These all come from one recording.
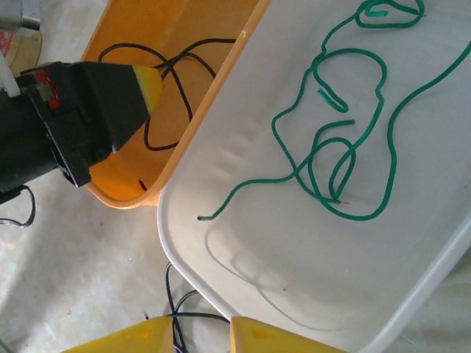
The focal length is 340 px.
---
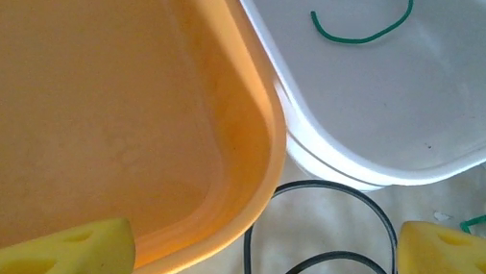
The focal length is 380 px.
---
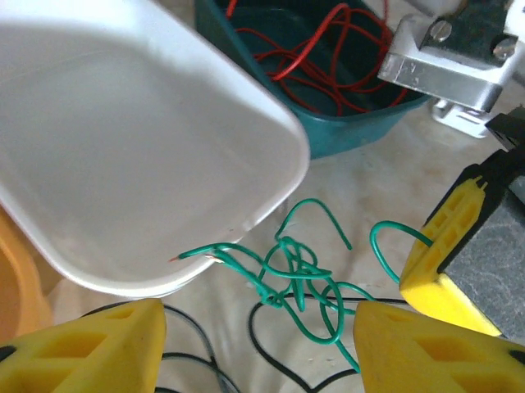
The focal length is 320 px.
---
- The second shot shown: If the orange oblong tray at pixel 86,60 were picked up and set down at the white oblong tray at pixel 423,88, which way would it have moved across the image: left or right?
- Right.
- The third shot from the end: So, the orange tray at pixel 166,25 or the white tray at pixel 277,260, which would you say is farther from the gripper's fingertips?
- The orange tray.
